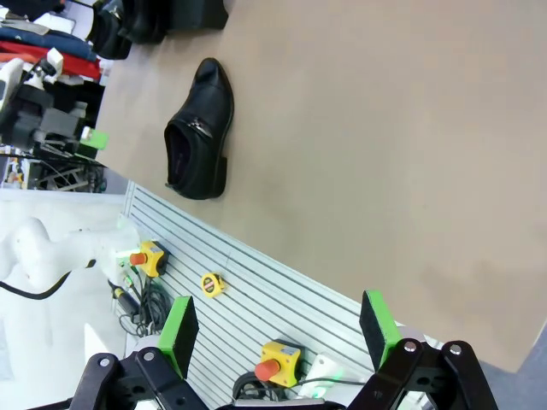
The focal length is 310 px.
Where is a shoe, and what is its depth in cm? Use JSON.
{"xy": [197, 131], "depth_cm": 48.4}
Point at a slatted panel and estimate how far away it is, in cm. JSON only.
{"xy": [249, 300], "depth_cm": 68.8}
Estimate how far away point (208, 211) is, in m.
0.570
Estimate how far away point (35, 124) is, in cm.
33.1
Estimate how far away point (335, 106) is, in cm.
42.6
